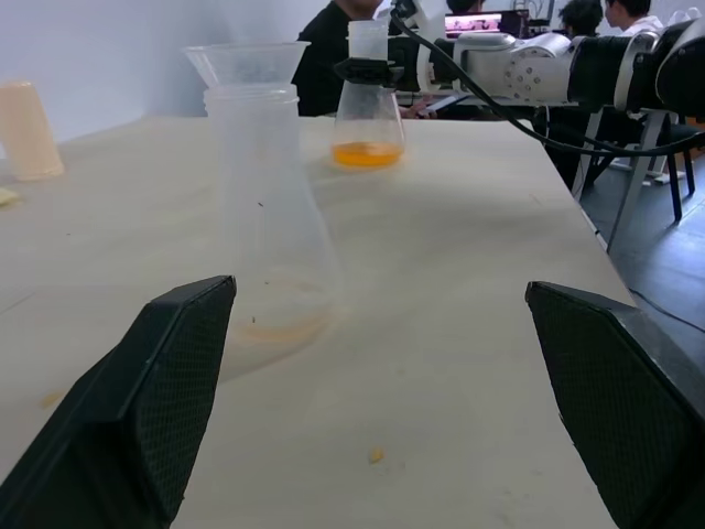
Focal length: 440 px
Input: depth of the surface at column 133, row 470
Options: 2.7 cm | 6.0 cm
Output: 6.0 cm
Input: depth of the surface at column 567, row 314
Options: 4.9 cm | 15.0 cm | 8.6 cm | 26.1 cm
Output: 8.6 cm
Input: depth of the flask at column 367, row 117
Options: 47.5 cm | 75.2 cm | 30.0 cm | 119.2 cm
Output: 47.5 cm
Input: depth of the surface at column 102, row 359
Options: 3.0 cm | 6.5 cm | 14.1 cm
Output: 6.5 cm
Input: depth of the surface at column 657, row 497
Options: 3.3 cm | 6.1 cm
Output: 6.1 cm
Input: depth of the surface at column 636, row 476
Options: 6.5 cm | 3.3 cm
Output: 6.5 cm
Input: The surface at column 316, row 333: more than 10 cm from the lens or not?
Options: Yes | No
Output: Yes
Input: Estimate the distance from the camera to the surface at column 584, row 333.
Options: 7.9 cm | 4.4 cm
Output: 7.9 cm
